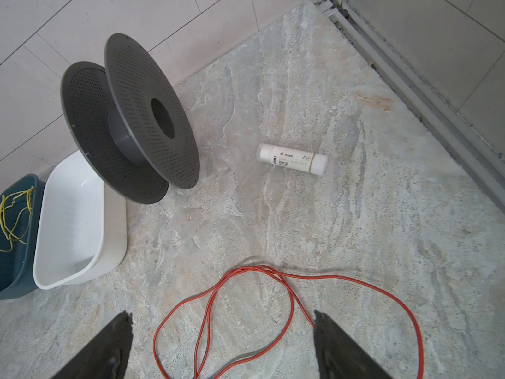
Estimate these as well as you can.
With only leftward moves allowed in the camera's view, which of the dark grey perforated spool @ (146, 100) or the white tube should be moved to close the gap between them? The white tube
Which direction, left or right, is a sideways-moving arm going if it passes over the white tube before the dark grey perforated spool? Left
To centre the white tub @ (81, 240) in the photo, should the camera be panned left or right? Left
